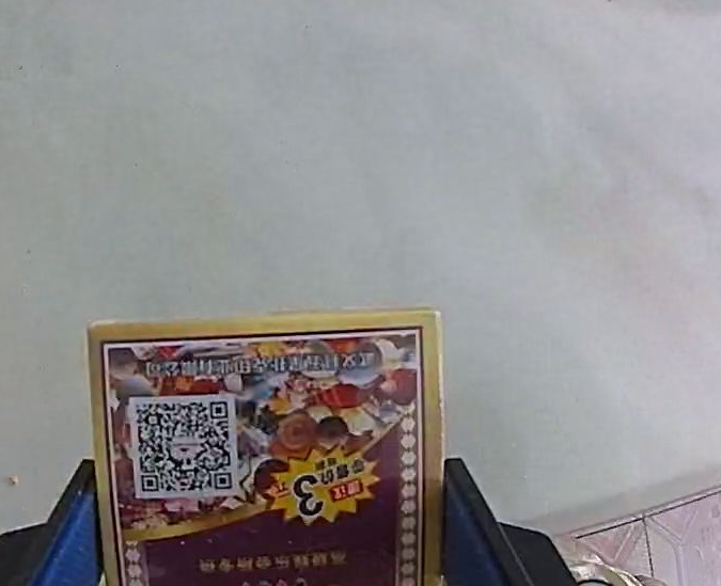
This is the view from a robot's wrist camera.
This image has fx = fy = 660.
The camera's distance to point (x=408, y=363) comes out to 11.1 centimetres.
Straight-line distance, point (x=715, y=493) to point (x=408, y=363): 33.8 centimetres.
The distance from the camera to point (x=33, y=15) is 40.0 centimetres.
Between point (x=138, y=126) and point (x=127, y=347), the nearer to the camera turns out to be point (x=127, y=347).
The camera sees point (x=282, y=540) at a depth of 10.6 centimetres.
Between point (x=433, y=564) and point (x=715, y=493), the object deeper in the scene is point (x=715, y=493).
Point (x=33, y=15) and point (x=282, y=540) are 44.0 centimetres apart.
